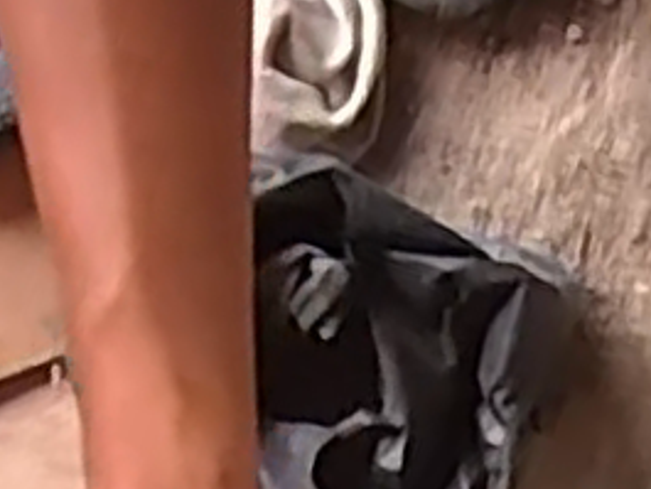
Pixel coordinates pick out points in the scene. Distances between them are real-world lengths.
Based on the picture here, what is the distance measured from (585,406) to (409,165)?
4.79 inches

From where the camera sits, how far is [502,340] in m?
0.57

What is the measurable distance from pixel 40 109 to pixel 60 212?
28mm

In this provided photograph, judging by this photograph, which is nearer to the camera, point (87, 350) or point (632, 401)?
point (87, 350)

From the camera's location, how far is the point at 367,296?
570 millimetres

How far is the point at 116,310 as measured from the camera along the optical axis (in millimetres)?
400

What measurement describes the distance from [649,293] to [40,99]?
0.30 meters

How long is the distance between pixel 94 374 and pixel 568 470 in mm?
274

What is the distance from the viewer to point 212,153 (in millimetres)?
414

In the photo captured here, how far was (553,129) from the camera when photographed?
640mm

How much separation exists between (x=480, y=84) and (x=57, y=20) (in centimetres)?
27.1

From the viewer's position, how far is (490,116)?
0.64m

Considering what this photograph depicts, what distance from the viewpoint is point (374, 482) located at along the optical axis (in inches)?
23.20

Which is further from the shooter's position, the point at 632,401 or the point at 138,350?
the point at 632,401

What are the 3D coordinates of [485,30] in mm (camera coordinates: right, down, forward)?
(67, -89, 645)

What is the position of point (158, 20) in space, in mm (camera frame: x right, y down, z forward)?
(-44, -59, 409)

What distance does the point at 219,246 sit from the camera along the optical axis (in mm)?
410

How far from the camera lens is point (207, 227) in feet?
1.34

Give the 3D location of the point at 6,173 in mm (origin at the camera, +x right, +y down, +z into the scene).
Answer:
(-124, -28, 621)

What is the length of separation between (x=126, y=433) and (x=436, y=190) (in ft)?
0.89
